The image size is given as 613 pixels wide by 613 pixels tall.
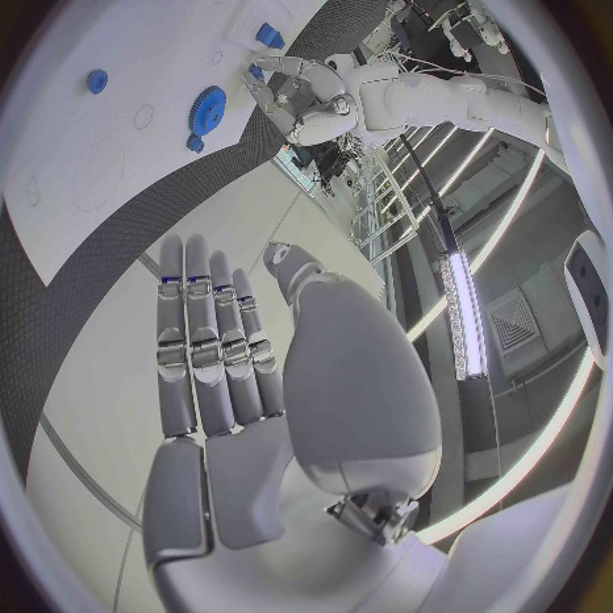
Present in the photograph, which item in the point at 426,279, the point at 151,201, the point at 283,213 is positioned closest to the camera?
the point at 151,201

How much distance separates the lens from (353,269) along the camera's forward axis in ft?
3.434

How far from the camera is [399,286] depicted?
6.488ft

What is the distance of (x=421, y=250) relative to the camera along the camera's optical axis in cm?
193.8

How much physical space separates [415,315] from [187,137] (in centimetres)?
209.7

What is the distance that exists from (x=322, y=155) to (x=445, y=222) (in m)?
1.215

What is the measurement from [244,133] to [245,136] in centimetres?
1.5

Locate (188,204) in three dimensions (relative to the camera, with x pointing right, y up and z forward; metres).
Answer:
(-0.252, 0.178, 0.306)

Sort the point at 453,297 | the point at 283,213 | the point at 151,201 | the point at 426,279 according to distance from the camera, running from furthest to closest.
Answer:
the point at 426,279
the point at 283,213
the point at 453,297
the point at 151,201

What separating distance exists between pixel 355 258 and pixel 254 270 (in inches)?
23.52

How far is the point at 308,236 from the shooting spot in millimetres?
909

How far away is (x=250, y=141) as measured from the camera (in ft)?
1.173

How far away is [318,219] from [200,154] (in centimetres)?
75.2

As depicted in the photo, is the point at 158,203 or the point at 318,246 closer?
the point at 158,203

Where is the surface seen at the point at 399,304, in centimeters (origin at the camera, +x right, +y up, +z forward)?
(104.6, 1.8, 184.9)

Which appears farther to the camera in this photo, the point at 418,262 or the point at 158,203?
the point at 418,262

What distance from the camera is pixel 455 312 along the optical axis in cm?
45.2

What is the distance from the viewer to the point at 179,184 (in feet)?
0.753

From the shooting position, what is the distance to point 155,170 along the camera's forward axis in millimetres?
153

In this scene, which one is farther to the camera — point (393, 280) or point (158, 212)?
point (393, 280)

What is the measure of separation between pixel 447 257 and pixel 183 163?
2.457ft

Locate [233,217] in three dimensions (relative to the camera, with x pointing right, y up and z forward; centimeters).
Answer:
(-34.5, 34.1, 76.2)

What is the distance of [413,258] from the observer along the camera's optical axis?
1992mm
